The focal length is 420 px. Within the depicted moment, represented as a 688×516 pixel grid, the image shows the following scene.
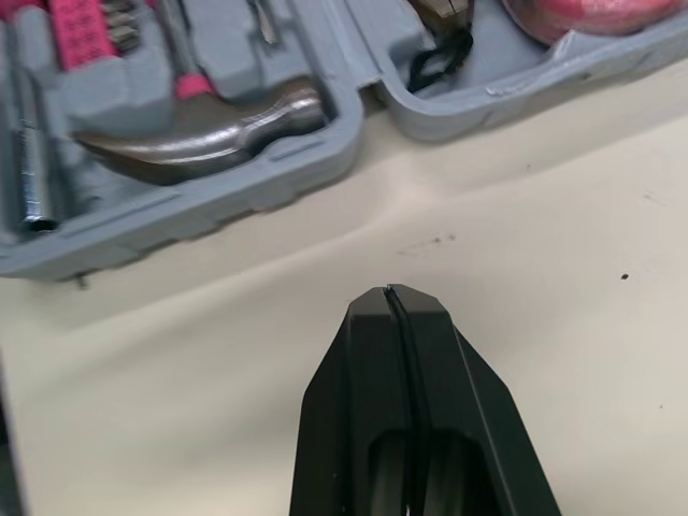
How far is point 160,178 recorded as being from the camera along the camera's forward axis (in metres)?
0.127

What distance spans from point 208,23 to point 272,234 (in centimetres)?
7.6

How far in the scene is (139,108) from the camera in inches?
5.21

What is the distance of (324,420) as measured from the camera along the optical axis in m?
0.062

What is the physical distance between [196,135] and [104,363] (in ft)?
0.240

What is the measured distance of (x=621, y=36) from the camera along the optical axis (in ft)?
0.409

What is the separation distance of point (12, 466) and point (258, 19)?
0.156 m

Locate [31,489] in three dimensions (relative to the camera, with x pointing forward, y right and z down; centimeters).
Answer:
(11.4, -8.6, 6.2)

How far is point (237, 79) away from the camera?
135mm

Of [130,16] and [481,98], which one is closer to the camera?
[481,98]

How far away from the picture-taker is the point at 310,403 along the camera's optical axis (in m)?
0.065

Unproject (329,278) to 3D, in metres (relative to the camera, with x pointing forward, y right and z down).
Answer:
(0.127, -0.005, 0.006)

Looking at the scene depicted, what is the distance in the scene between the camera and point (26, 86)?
0.455ft

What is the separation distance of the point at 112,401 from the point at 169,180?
67mm

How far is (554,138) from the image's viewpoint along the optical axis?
5.35 inches

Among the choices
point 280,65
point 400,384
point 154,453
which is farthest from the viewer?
point 280,65

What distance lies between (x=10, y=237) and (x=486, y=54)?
0.512 feet

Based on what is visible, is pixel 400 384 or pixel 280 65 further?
pixel 280 65

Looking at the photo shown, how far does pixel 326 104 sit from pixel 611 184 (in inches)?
3.61

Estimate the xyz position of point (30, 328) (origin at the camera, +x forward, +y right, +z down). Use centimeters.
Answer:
(12.8, -9.8, 2.1)

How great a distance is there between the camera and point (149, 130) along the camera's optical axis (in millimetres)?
136

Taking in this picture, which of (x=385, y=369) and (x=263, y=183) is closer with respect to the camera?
(x=385, y=369)

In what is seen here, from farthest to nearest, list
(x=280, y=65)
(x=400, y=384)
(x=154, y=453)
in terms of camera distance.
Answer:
(x=280, y=65) > (x=154, y=453) > (x=400, y=384)
